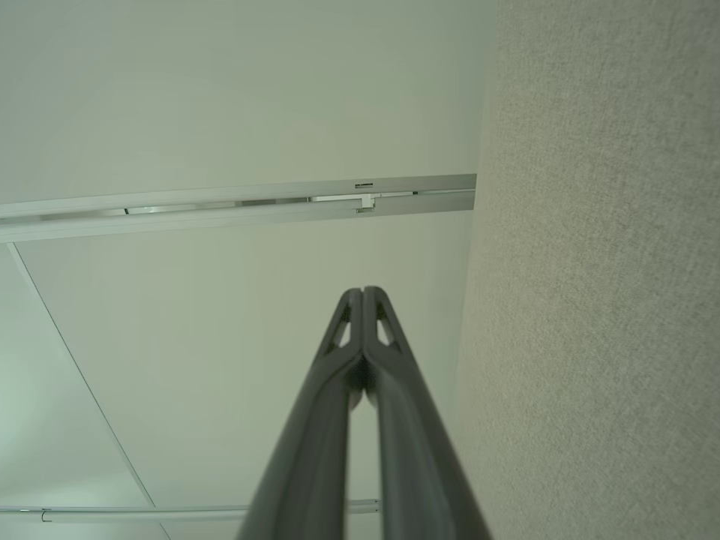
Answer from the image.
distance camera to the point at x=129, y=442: 33.5 inches
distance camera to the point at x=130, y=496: 36.7 inches
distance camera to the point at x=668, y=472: 5.9 inches
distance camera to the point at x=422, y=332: 31.3 inches
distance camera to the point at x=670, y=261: 5.7 inches
